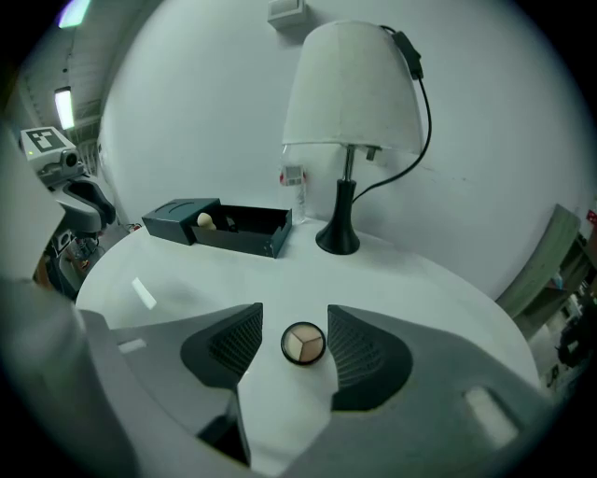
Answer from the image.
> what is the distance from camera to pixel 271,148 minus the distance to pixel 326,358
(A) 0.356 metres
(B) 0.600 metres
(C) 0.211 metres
(C)
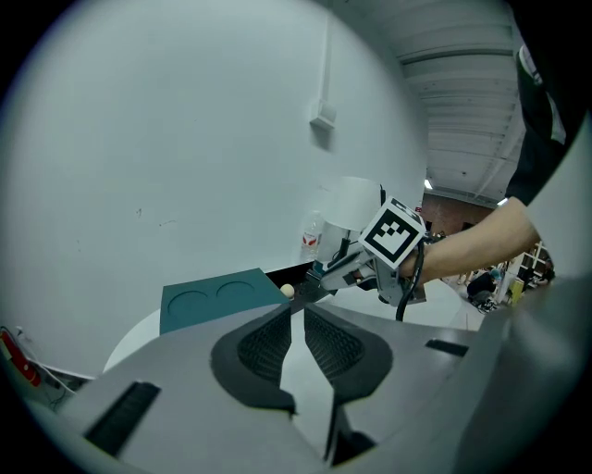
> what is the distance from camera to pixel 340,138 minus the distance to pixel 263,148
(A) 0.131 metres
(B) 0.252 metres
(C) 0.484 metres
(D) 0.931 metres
(A)
